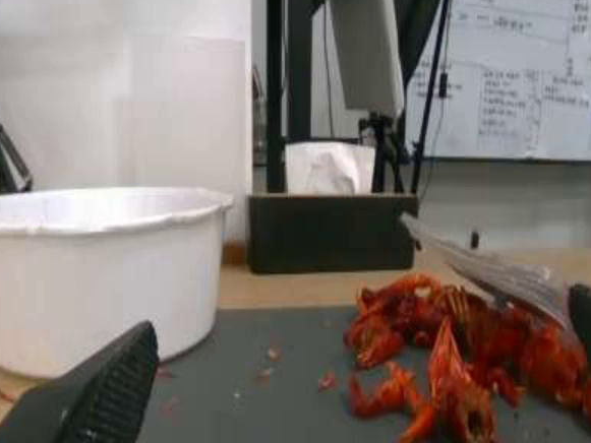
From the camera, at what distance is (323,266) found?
2.150 ft

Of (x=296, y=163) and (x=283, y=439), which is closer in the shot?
(x=283, y=439)

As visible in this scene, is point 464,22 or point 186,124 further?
point 464,22

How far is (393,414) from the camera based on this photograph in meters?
0.319

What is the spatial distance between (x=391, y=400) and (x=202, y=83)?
1.513ft

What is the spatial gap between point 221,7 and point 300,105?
215 millimetres

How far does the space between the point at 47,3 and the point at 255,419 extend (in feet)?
1.856

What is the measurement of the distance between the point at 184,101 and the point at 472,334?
449 mm

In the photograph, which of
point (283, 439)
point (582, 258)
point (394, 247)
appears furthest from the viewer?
point (582, 258)

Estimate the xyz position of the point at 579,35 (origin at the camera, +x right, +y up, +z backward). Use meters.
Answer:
(1.510, 0.744, -2.617)

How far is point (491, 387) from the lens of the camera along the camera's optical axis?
0.344 m

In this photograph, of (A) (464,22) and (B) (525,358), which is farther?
(A) (464,22)

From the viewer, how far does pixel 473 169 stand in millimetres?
2832

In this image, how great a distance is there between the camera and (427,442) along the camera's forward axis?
0.290m

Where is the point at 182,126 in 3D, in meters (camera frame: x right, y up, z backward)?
(-0.151, 0.095, -0.682)

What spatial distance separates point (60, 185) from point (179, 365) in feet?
1.335

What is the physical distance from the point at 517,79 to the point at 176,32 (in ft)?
7.647

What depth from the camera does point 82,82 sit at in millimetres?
695

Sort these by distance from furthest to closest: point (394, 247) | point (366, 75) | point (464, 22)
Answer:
point (464, 22) > point (366, 75) > point (394, 247)

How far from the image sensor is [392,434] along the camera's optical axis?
299 millimetres

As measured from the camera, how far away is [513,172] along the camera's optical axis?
2.872m

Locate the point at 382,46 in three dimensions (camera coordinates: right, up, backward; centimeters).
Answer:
(22.3, 33.1, -127.4)

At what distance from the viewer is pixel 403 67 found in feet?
4.284
